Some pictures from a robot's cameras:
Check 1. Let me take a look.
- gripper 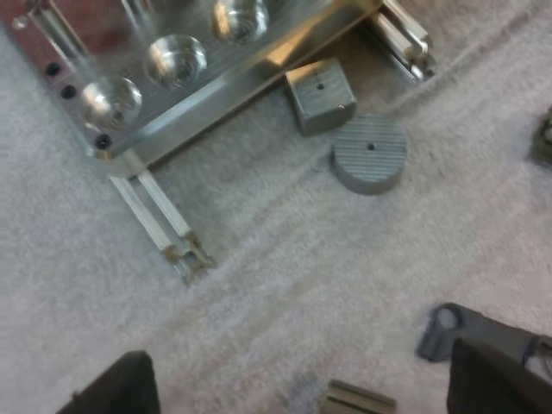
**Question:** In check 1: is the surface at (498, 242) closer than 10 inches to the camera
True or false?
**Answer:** False.

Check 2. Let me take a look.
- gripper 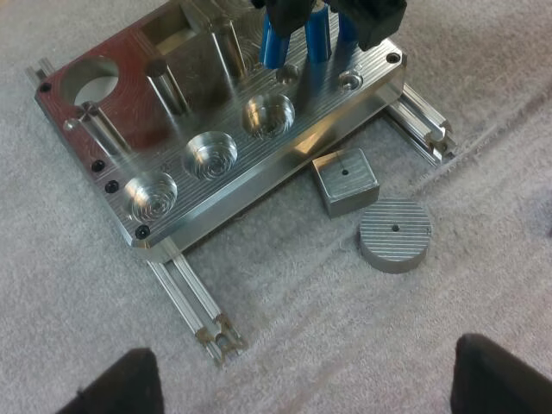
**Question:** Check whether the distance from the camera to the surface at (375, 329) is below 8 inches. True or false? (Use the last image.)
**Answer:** False.

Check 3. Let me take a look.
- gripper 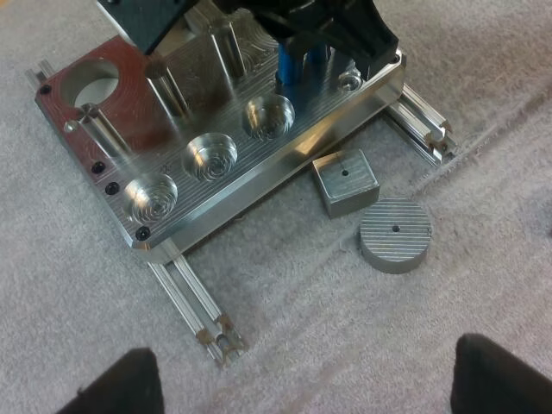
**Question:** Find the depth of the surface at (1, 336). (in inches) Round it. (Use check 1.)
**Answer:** ~14 inches.

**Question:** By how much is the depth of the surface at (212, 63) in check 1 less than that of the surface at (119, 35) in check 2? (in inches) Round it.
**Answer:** 4 inches.

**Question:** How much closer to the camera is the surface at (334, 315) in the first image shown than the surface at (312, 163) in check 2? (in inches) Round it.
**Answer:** 2 inches.

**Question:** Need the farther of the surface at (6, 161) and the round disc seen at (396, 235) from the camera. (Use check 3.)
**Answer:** The surface at (6, 161).

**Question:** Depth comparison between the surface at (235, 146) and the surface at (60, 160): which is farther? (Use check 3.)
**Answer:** The surface at (60, 160).

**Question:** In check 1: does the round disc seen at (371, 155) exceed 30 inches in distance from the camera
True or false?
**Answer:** False.

